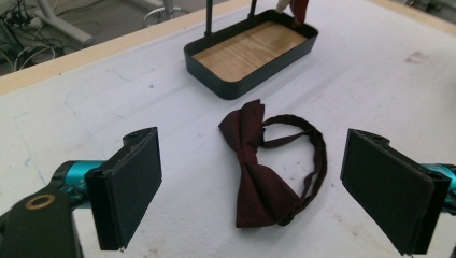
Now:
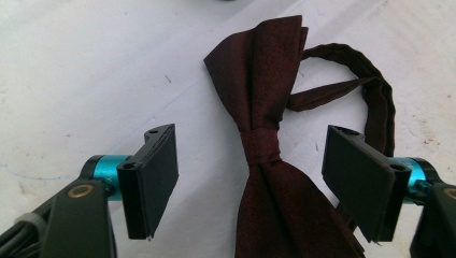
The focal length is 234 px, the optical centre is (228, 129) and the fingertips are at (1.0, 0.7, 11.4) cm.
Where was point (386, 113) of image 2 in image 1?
[320, 146]
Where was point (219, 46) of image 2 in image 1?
[225, 117]
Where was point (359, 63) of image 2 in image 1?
[302, 123]
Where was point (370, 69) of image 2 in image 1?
[308, 125]
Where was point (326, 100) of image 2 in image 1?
[286, 142]
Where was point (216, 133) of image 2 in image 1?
[225, 160]
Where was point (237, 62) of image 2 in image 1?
[233, 122]
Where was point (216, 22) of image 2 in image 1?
[224, 109]
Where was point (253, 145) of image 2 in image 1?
[242, 156]
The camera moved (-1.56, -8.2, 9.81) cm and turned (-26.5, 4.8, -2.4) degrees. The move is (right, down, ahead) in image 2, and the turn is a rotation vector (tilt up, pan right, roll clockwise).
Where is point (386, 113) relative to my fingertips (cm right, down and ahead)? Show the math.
Match in image 1: (320, 146)
Lens distortion: small
Corrected for the turn = (320, 146) rotated by (26.5, -4.8, 2.4) degrees = (305, 38)
Parallax in x = 305 − 386 = -81 px
Pixels from centre = 305 − 228 = 77 px
Depth = (focal length × move right − pixels from centre × move ahead) / parallax = (234 × (-1.56) − 77 × 9.81) / (-81) = (-365.04 − 755.37) / (-81) = -1120.41 / (-81) = 13.8 cm
Right of the camera = (x − centre x) × depth / focal length = (386 − 228) × 13.8 / 234 = 9.3 cm
Down from the camera = (y − centre y) × depth / focal length = (113 − 129) × 13.8 / 234 = -0.9 cm
From the fingertips = (right, down, depth) − fingertips = (9.3, -0.9, 13.8) − (1.0, 0.7, 11.4) = (8.3, -1.6, 2.4) cm
Between the fingers? no
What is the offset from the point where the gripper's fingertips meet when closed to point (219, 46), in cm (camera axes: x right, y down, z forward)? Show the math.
Match in image 1: (225, 117)
Lens distortion: small
Corrected for the turn = (225, 117) rotated by (26.5, -4.8, 2.4) degrees = (206, -4)
Parallax in y = -4 − 46 = -50 px
Pixels from centre = -4 − 129 = -133 px
Depth = (focal length × move down − pixels from centre × move ahead) / parallax = (234 × (-8.2) − (-133) × 9.81) / (-50) = (-1918.8 − (-1304.73)) / (-50) = -614.07 / (-50) = 12.3 cm
Right of the camera = (x − centre x) × depth / focal length = (219 − 228) × 12.3 / 234 = -0.5 cm
Down from the camera = (y − centre y) × depth / focal length = (46 − 129) × 12.3 / 234 = -4.4 cm
From the fingertips = (right, down, depth) − fingertips = (-0.5, -4.4, 12.3) − (1.0, 0.7, 11.4) = (-1.5, -5.1, 0.9) cm
Between the fingers? no
